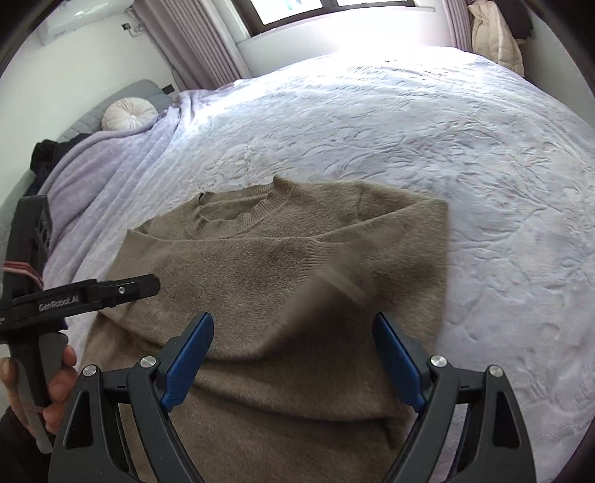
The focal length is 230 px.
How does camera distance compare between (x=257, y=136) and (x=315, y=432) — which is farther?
(x=257, y=136)

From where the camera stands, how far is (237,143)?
0.374 meters

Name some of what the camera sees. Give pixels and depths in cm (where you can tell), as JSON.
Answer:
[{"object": "blurred cuff", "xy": [335, 282]}, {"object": "round white cushion", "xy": [128, 114], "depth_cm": 81.3}, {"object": "lilac embossed bedspread", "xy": [408, 130], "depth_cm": 21.8}, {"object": "window", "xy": [316, 11]}]

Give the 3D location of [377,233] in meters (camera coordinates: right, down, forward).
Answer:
(0.061, -0.015, 0.154)

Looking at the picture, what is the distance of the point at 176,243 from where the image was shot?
0.814ft

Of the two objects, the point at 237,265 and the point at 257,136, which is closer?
the point at 237,265

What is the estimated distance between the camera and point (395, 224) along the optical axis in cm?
15.2

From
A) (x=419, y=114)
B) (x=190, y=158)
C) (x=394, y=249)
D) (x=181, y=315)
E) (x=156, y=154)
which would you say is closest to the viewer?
(x=394, y=249)

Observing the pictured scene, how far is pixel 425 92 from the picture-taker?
0.850 feet

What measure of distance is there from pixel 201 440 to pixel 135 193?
619 mm

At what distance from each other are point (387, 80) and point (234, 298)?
1.605 ft

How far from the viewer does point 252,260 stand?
0.183 meters

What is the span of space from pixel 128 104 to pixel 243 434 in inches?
57.27

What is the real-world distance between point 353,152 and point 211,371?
0.244 meters

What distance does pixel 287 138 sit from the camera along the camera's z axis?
0.305 metres

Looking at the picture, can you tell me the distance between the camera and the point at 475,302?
0.336ft

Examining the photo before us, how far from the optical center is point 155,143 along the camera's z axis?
0.710m

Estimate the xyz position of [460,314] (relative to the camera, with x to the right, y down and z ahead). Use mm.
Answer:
(99, 35, 104)
